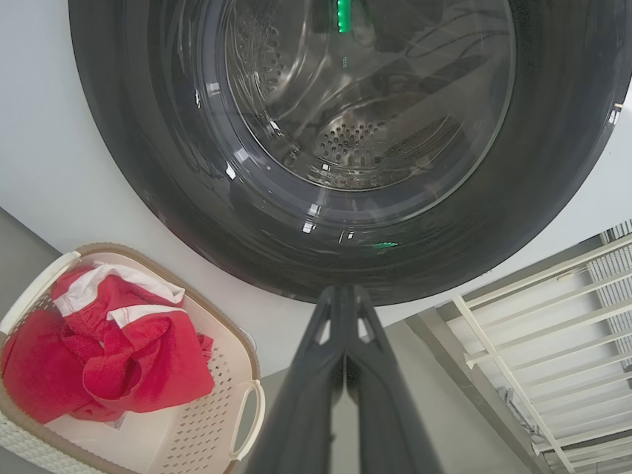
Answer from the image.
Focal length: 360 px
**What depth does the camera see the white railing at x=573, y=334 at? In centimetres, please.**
162.4

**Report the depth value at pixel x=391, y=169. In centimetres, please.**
45.0

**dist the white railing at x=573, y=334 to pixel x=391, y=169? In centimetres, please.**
175.6

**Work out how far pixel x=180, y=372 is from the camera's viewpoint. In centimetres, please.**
46.7

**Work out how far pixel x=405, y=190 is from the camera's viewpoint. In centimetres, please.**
45.1

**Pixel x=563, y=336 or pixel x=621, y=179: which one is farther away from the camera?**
pixel x=563, y=336

